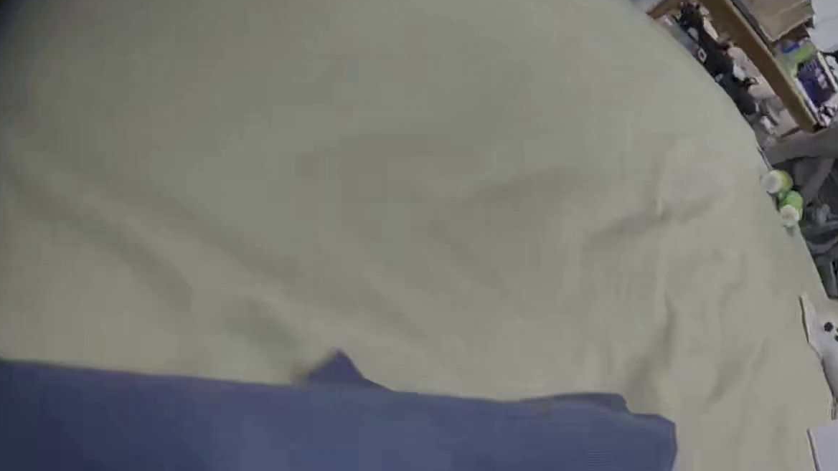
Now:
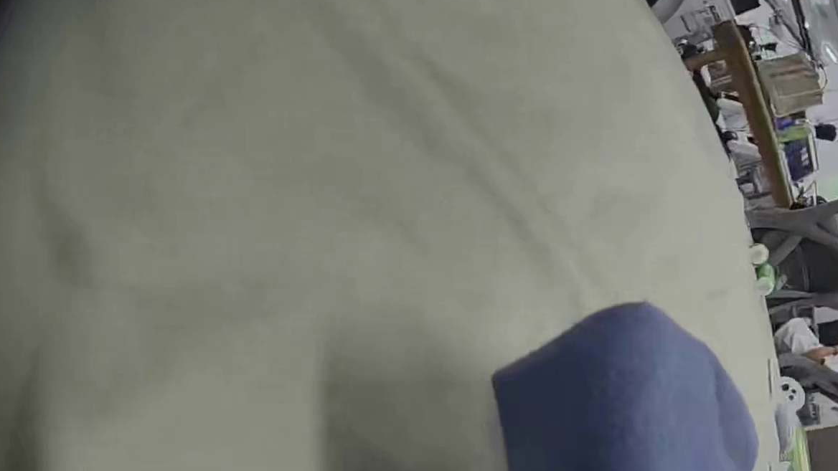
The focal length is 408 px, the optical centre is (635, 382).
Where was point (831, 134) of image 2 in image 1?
out of view
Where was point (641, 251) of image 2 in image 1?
[413, 188]
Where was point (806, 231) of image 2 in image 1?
[837, 152]
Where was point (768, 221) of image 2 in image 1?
[793, 150]
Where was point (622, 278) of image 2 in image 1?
[343, 232]
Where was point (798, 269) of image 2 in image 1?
out of view
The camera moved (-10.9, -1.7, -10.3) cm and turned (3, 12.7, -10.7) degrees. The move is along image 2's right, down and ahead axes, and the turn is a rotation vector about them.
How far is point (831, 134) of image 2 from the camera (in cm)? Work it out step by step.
Match in image 1: out of view, so can't triangulate
Depth ≈ 348.2 cm
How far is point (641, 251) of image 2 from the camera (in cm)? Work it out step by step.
Match in image 1: (413, 188)
Lens distortion: too large to triangulate
Depth ≈ 22.8 cm
